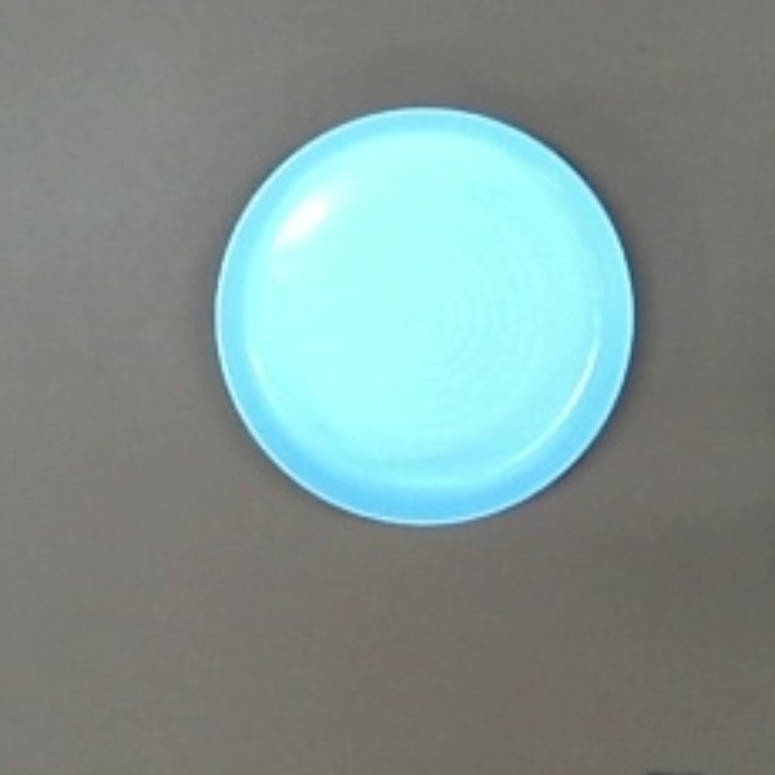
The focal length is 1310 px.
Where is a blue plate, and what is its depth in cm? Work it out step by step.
Position in the image: (421, 290)
Endpoints: (216, 317), (632, 317)
Apparent size = 632 − 216 = 416 px
True size ≈ 18.6 cm
Depth = focal length × true size ÷ apparent size = 1310 × 18.6 ÷ 416 = 58.6 cm
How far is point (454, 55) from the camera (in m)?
0.587
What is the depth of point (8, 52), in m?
0.607
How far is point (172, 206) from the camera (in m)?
0.605
